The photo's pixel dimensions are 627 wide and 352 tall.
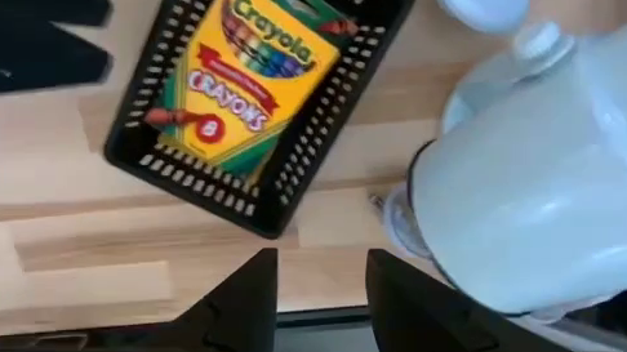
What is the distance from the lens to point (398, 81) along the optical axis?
0.280m

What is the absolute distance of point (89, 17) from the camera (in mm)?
152

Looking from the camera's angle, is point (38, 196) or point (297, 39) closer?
point (297, 39)

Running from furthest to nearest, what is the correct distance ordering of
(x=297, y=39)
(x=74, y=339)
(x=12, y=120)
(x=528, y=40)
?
1. (x=74, y=339)
2. (x=12, y=120)
3. (x=297, y=39)
4. (x=528, y=40)

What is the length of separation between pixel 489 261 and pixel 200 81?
17.6 cm

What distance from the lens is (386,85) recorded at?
11.01 inches

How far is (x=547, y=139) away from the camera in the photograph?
166mm

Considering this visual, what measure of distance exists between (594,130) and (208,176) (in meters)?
0.193

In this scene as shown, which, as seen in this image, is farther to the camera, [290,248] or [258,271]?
[290,248]

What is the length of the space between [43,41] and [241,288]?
9.5 cm

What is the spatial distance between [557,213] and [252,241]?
200 mm

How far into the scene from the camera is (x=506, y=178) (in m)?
0.178

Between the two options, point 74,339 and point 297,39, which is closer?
point 297,39

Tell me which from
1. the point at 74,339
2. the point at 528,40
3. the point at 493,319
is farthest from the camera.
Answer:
the point at 74,339

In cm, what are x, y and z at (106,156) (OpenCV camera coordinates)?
(-11.5, -1.1, 22.5)

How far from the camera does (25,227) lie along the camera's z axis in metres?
0.290

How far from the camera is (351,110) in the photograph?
0.752 ft

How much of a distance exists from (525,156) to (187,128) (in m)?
0.175

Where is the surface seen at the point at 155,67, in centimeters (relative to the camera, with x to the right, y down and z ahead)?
(-8.6, -5.9, 22.3)

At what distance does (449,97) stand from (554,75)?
0.111 m

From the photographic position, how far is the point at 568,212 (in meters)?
0.161

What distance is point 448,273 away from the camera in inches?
8.19

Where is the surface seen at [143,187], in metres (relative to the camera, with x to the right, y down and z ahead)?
(-0.120, 0.008, 0.288)
